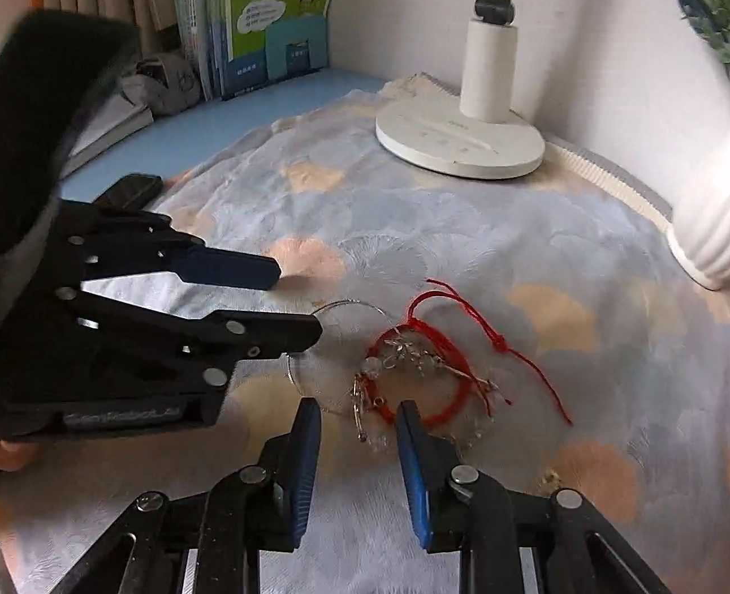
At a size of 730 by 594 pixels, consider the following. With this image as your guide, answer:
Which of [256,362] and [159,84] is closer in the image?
[256,362]

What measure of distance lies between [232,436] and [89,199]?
33.0 centimetres

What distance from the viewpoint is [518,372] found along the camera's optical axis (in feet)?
0.503

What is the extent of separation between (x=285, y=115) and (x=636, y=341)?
15.47 inches

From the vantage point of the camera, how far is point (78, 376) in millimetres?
63

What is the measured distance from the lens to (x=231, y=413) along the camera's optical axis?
0.465ft

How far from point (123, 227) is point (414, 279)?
0.153m

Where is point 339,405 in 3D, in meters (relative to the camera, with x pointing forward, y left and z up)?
(0.145, 0.011, -0.047)

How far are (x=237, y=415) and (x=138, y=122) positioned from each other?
18.77 inches

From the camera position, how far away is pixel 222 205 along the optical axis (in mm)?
237

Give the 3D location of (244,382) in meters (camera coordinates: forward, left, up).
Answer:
(0.151, 0.056, -0.039)

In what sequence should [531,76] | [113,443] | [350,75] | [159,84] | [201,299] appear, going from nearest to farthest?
[113,443] < [201,299] < [531,76] < [159,84] < [350,75]

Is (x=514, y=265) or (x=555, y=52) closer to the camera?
(x=514, y=265)

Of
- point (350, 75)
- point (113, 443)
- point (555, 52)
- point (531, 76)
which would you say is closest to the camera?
point (113, 443)

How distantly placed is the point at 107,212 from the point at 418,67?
1.404 ft

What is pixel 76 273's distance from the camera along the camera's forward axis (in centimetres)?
9.1

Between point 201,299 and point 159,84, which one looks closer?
point 201,299

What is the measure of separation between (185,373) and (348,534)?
86mm

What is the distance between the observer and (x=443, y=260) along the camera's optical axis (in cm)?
19.9

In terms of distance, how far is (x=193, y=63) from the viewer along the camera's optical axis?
0.373 metres

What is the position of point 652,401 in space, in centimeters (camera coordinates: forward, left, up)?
(13.7, -16.0, -5.4)

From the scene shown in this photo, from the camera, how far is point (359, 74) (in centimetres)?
46.5

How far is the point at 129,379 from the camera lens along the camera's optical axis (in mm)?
74
